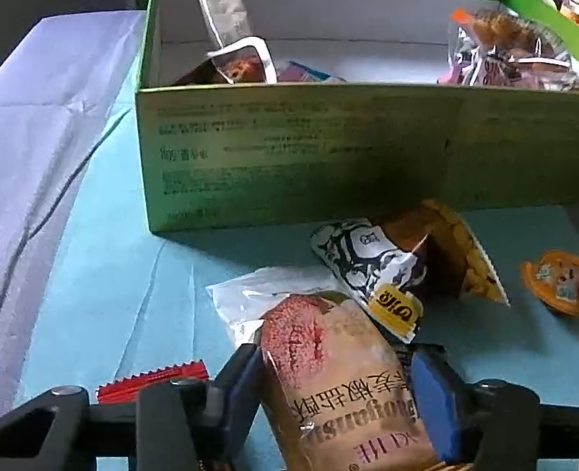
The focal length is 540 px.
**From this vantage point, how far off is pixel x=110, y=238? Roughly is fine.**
23 centimetres.

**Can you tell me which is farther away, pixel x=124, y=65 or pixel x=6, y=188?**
Pixel x=124, y=65.

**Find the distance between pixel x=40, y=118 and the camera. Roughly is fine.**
30 centimetres.

